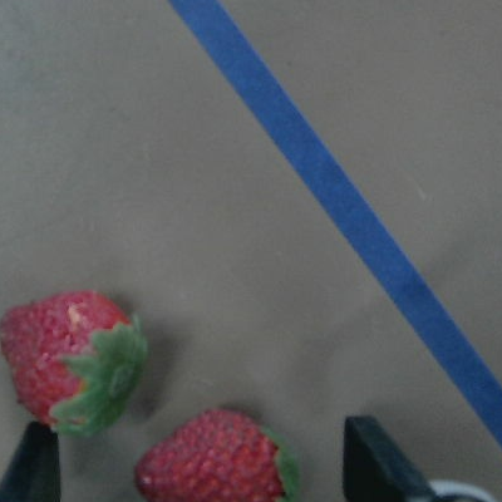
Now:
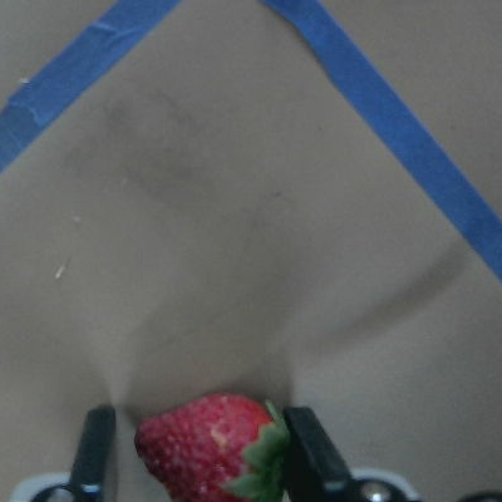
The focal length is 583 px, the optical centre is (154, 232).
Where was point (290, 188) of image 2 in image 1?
[126, 105]
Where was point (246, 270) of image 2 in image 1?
[78, 181]
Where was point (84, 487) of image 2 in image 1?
on the gripper
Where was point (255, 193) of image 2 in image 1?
[91, 106]
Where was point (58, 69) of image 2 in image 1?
out of view
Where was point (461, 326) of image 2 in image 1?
[292, 264]
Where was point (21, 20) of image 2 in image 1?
out of view
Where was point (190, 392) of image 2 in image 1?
[14, 299]
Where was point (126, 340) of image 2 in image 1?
out of view
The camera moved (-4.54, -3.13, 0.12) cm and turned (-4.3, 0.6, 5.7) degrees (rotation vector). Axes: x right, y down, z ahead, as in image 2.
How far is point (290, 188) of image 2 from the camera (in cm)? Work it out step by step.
Match in image 1: (126, 105)
Lens distortion: small
With the camera's turn undone = (126, 105) rotated by (4.3, -0.6, -5.7) degrees = (104, 62)
Shift in x = 104 - 290 = -186 px
Pixels from centre = 104 - 154 = -50 px
Depth = (focal length * move right - pixels from centre * move ahead) / shift = (583 * (-4.54) - (-50) * 0.12) / (-186) = (-2646.82 - (-6)) / (-186) = -2640.82 / (-186) = 14.2 cm
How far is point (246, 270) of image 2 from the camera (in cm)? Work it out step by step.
Match in image 1: (78, 181)
Lens distortion: small
With the camera's turn undone = (78, 181) rotated by (4.3, -0.6, -5.7) degrees = (64, 145)
Shift in x = 64 - 246 = -182 px
Pixels from centre = 64 - 154 = -90 px
Depth = (focal length * move right - pixels from centre * move ahead) / shift = (583 * (-4.54) - (-90) * 0.12) / (-182) = (-2646.82 - (-10.8)) / (-182) = -2636.02 / (-182) = 14.5 cm
